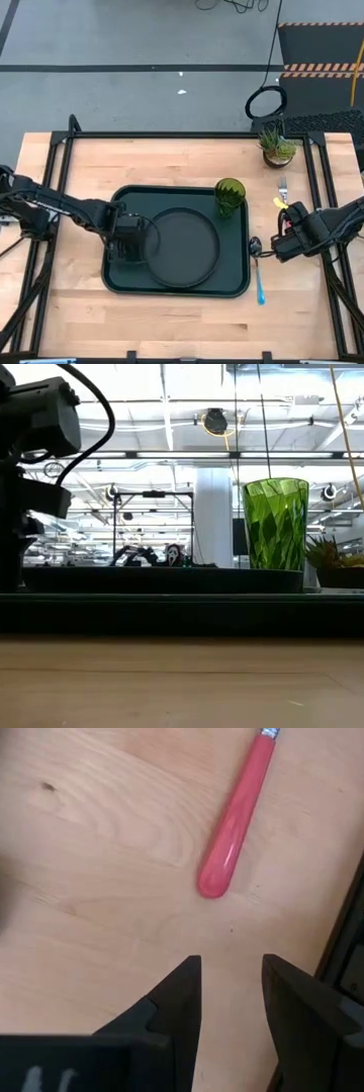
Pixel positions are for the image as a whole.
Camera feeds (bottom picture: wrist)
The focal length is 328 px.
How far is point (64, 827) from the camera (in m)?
0.17
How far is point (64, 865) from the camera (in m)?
0.17
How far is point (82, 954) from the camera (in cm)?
17.9
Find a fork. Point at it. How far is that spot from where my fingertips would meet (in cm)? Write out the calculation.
Where the fingertips would meet: at (229, 965), depth ≈ 10.9 cm
Fork: at (235, 818), depth ≈ 17.9 cm
Forward = object depth - fingertip depth = 17.9 - 10.9 = 7.0 cm
Right of the fingertips ≈ 1.0 cm
Down from the fingertips ≈ -6.9 cm
Total distance = sqrt(forward^2 + right^2 + down^2) = sqrt(7.0^2 + 1.0^2 + (-6.9)^2) = 9.9 cm
